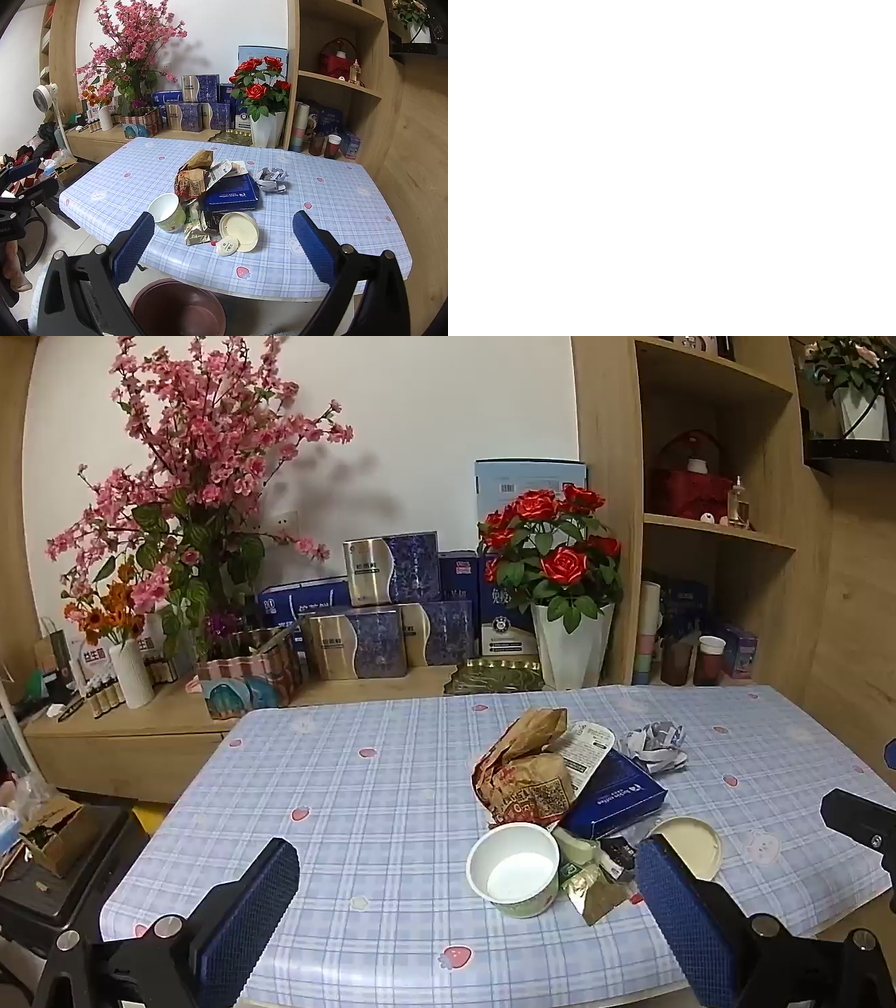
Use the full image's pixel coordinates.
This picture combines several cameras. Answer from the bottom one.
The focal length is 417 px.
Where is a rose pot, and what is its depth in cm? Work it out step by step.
Position in the image: (574, 656)
Opposite edges: (538, 648), (607, 646)
Size in the image = sqrt((607 - 538)**2 + (648 - 646)**2) = 69 px
Real size ~ 14.1 cm
Distance = focal length * real size / size in the image = 417 * 14.1 / 69 = 85.2 cm
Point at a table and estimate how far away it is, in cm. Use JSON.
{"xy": [345, 811], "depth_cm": 51.7}
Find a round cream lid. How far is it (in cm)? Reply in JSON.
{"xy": [693, 845], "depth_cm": 36.7}
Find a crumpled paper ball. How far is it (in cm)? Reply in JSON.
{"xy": [656, 740], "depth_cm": 52.1}
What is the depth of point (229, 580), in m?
1.016
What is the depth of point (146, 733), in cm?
84.3
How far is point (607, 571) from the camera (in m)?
0.703
